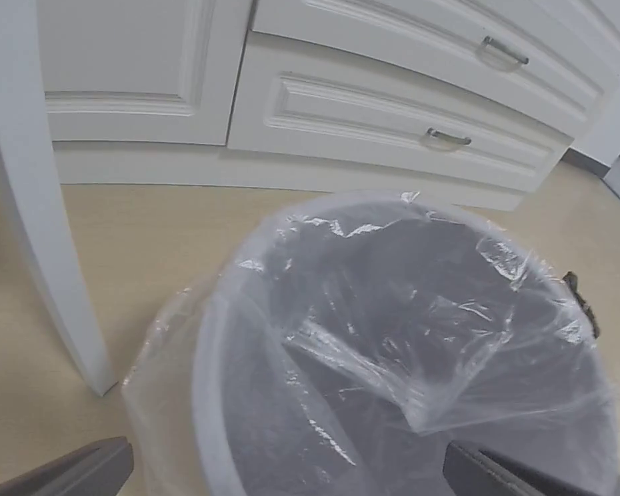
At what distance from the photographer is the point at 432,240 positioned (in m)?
0.235

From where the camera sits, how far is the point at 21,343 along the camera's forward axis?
0.294m

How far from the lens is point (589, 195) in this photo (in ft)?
4.851

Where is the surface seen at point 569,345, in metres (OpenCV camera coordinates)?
(0.173, 0.060, 0.193)

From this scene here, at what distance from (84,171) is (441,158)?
0.645 metres

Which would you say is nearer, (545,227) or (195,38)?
(195,38)

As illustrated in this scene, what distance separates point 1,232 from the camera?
37.8 cm

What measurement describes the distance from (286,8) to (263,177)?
0.925ft

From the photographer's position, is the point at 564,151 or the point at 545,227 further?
the point at 545,227

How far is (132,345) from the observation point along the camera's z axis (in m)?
0.343

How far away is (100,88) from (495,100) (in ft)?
2.071

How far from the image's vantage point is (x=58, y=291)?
18.0cm

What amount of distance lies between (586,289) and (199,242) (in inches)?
37.16

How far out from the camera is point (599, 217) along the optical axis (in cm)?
129.2

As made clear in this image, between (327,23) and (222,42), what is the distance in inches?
5.34

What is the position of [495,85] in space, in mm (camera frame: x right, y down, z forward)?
(323, -286, 541)

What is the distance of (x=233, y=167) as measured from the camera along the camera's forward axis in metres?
0.564

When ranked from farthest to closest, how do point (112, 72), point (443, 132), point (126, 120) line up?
point (443, 132) → point (126, 120) → point (112, 72)

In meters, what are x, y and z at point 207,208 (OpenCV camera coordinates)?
(-0.164, -0.065, 0.538)

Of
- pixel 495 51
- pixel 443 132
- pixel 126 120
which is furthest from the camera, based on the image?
pixel 443 132

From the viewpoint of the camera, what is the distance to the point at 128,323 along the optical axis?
35.9cm

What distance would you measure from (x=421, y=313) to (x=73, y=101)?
1.604 ft

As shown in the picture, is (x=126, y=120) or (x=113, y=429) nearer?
(x=113, y=429)
